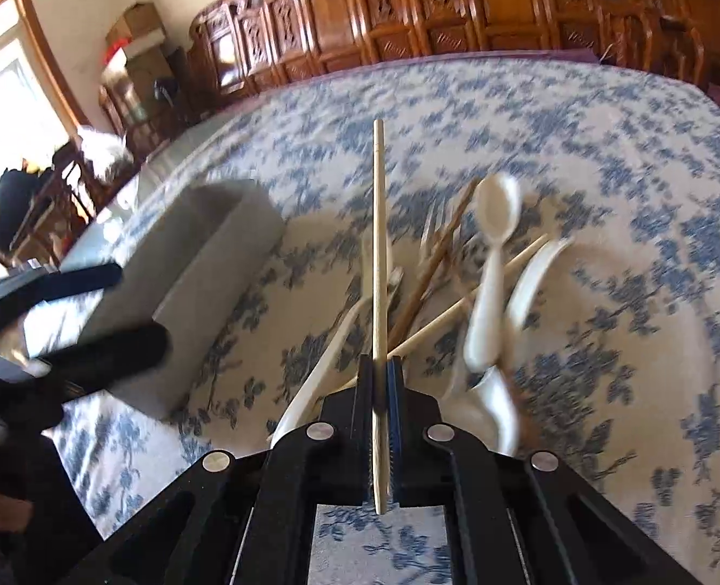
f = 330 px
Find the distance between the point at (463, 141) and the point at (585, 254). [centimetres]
roughly 17.9 centimeters
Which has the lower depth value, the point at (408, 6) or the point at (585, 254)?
the point at (585, 254)
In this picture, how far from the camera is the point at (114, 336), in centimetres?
Depth: 8.4 centimeters.
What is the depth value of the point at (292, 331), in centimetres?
About 21.1 centimeters from the camera.
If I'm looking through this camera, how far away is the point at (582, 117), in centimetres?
Looks like 26.7 centimeters.
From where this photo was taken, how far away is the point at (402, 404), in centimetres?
It's roughly 9.2 centimeters from the lens.
